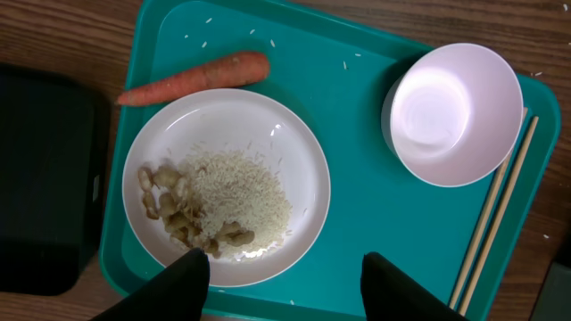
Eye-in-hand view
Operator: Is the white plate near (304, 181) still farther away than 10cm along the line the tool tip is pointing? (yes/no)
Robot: Yes.
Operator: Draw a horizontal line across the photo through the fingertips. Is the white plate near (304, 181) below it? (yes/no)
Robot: No.
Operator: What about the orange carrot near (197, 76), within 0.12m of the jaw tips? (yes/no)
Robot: No.
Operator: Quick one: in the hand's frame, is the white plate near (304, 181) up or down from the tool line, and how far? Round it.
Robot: It's 0.07m down in the gripper's frame.
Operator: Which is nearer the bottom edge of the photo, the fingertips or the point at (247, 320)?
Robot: The point at (247, 320) is nearer the bottom of the photo than the fingertips.
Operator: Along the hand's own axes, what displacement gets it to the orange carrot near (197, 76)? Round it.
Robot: It's 0.07m left, 0.03m up and 0.17m forward.
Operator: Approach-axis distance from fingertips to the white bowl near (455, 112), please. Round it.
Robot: 0.21m forward.
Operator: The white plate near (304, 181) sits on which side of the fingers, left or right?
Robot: Right, as far as I can tell.
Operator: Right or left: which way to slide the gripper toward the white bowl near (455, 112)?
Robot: It's right for the white bowl near (455, 112).
